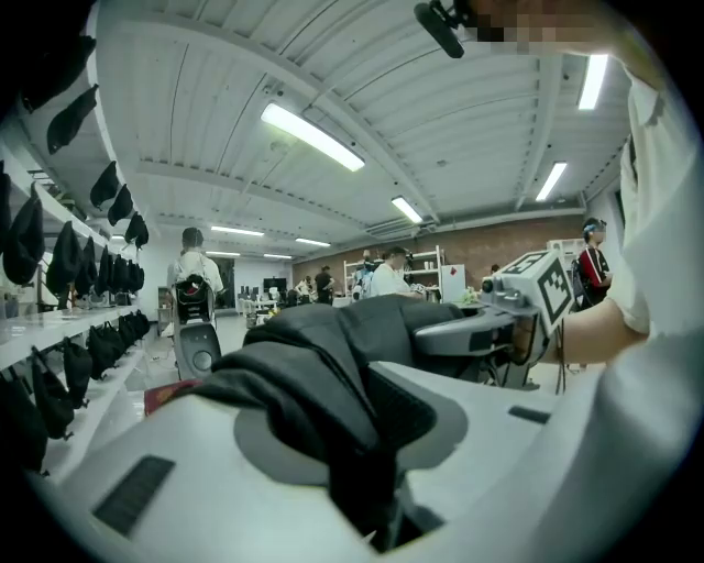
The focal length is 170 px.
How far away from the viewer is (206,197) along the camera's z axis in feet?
7.637

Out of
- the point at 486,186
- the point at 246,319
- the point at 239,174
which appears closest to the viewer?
the point at 239,174

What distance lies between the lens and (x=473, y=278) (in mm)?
3442

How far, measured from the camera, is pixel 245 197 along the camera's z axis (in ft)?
8.657

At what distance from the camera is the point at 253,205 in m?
2.974

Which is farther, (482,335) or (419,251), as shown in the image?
(419,251)

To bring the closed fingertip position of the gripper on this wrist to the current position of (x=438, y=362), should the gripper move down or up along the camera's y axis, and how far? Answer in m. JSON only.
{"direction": "down", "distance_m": 0.033}

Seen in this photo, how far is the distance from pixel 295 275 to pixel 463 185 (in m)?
5.367

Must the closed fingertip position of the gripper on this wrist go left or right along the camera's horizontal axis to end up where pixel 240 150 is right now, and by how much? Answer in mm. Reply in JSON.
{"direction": "left", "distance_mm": 1391}

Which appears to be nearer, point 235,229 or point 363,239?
point 235,229

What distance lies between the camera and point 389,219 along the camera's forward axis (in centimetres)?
424.2

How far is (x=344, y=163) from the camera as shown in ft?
5.337

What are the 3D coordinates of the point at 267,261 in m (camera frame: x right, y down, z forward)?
(-2.812, -0.654, 5.315)

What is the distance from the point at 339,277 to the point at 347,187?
2.758m

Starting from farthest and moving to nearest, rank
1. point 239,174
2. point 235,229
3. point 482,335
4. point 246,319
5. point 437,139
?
1. point 246,319
2. point 235,229
3. point 239,174
4. point 437,139
5. point 482,335

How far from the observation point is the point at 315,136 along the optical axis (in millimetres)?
1226

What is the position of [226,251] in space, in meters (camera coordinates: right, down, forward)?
(-3.901, -0.914, 4.475)

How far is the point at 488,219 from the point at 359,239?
3.468m

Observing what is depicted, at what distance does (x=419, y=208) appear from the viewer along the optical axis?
11.303ft

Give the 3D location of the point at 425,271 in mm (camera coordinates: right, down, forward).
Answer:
(1771, -217, 3714)

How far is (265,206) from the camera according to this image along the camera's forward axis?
3.081m

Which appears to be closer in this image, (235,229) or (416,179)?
(416,179)

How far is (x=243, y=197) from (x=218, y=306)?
4.098 metres

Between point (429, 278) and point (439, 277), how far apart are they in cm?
36.5

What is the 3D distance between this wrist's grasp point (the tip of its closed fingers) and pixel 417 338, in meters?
0.075

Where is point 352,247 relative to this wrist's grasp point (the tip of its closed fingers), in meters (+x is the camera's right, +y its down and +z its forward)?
(0.064, -1.015, 4.754)

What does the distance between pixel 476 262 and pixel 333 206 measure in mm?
3598
